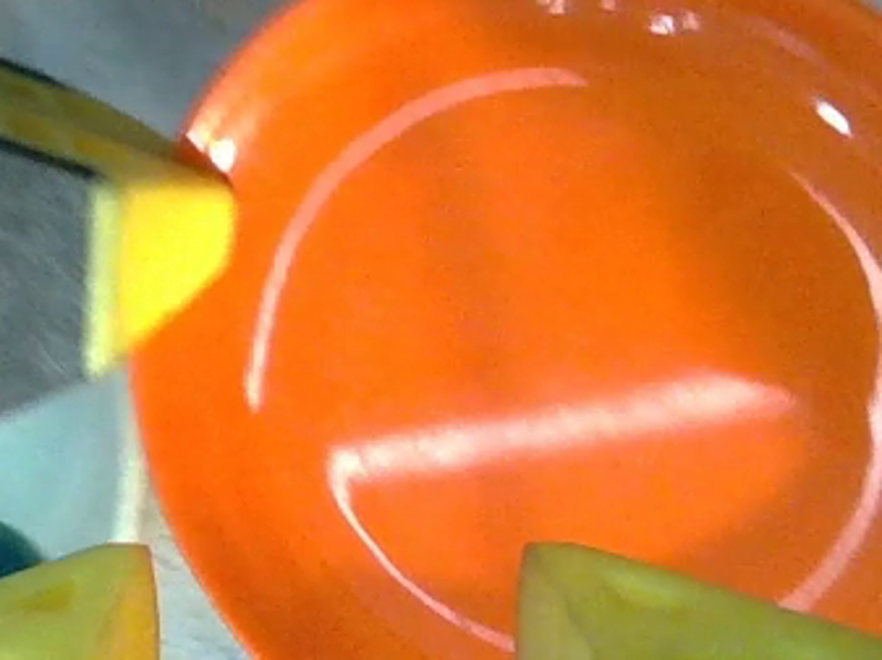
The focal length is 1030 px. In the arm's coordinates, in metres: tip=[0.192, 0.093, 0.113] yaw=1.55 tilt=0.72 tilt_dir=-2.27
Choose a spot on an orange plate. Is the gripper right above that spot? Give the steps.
Orange plate: at (632, 365)
Where the gripper would land: (653, 403)
Gap right in the image ≈ -0.003 m
Gap up in the image ≈ 0.006 m
Image right, in the arm's axes = (cos(yaw), sin(yaw)) = (cos(1.55), sin(1.55)) = (0.021, 1.000)
Image up, in the arm's axes = (-sin(yaw), cos(yaw)) = (-1.000, 0.021)
Move = gap right × image right + gap up × image up = -0.003 × (0.021, 1.000) + 0.006 × (-1.000, 0.021) = (-0.006, -0.003) m
Goal = tip + move = (0.192, 0.093) + (-0.006, -0.003) = (0.186, 0.090) m
Length of the move = √((-0.006)² + (-0.003)²) = 0.007 m
Lined up (within 0.02 m)? 0.007 < 0.02, so yes
